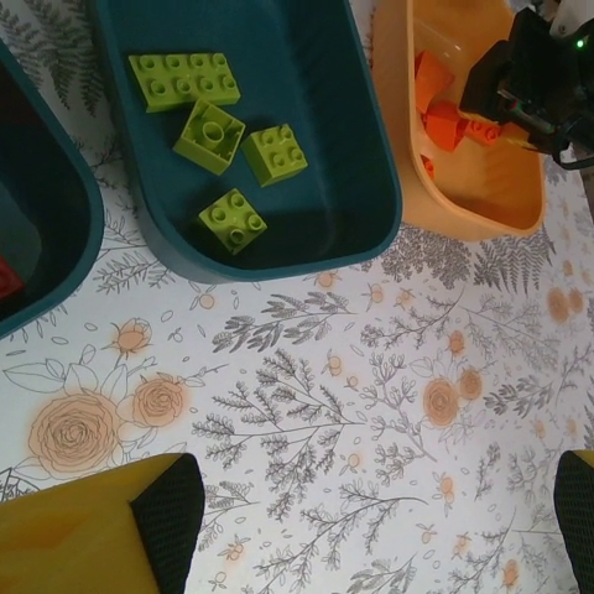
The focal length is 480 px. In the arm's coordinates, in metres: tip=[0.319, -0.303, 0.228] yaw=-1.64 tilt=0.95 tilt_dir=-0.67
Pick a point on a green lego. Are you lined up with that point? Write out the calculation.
Green lego: at (173, 79)
Where the gripper would land if lowered straight down: (129, 452)
Gap right in the image ≈ -0.005 m, ignoring height (the point only appears right of the landing spot because of the viewpoint)
Gap up in the image ≈ 0.222 m
Image right, in the arm's axes = (cos(yaw), sin(yaw)) = (cos(-1.64), sin(-1.64)) = (-0.069, -0.998)
Image up, in the arm's axes = (-sin(yaw), cos(yaw)) = (0.998, -0.069)
Move = gap right × image right + gap up × image up = -0.005 × (-0.069, -0.998) + 0.222 × (0.998, -0.069) = (0.222, -0.010) m
Goal = tip + move = (0.319, -0.303) + (0.222, -0.010) = (0.541, -0.313) m
Distance to move = √(0.222² + (-0.010)²) = 0.222 m
Lined up (within 0.02 m)? 0.222 ≥ 0.02, so no
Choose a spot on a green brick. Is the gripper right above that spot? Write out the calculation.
Green brick: at (212, 133)
Where the gripper would land if lowered straight down: (129, 452)
Gap right in the image ≈ 0.020 m
Gap up in the image ≈ 0.191 m
Image right, in the arm's axes = (cos(yaw), sin(yaw)) = (cos(-1.64), sin(-1.64)) = (-0.069, -0.998)
Image up, in the arm's axes = (-sin(yaw), cos(yaw)) = (0.998, -0.069)
Move = gap right × image right + gap up × image up = 0.020 × (-0.069, -0.998) + 0.191 × (0.998, -0.069) = (0.189, -0.033) m
Goal = tip + move = (0.319, -0.303) + (0.189, -0.033) = (0.508, -0.336) m
Distance to move = √(0.189² + (-0.033)²) = 0.192 m
Lined up (within 0.02 m)? 0.192 ≥ 0.02, so no
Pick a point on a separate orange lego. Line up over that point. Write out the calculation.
Separate orange lego: at (432, 77)
Where the gripper would land if lowered straight down: (129, 452)
Gap right in the image ≈ 0.201 m
Gap up in the image ≈ 0.313 m
Image right, in the arm's axes = (cos(yaw), sin(yaw)) = (cos(-1.64), sin(-1.64)) = (-0.069, -0.998)
Image up, in the arm's axes = (-sin(yaw), cos(yaw)) = (0.998, -0.069)
Move = gap right × image right + gap up × image up = 0.201 × (-0.069, -0.998) + 0.313 × (0.998, -0.069) = (0.299, -0.222) m
Goal = tip + move = (0.319, -0.303) + (0.299, -0.222) = (0.618, -0.525) m
Distance to move = √(0.299² + (-0.222)²) = 0.372 m
Lined up before the move (within 0.02 m)? 0.372 ≥ 0.02, so no
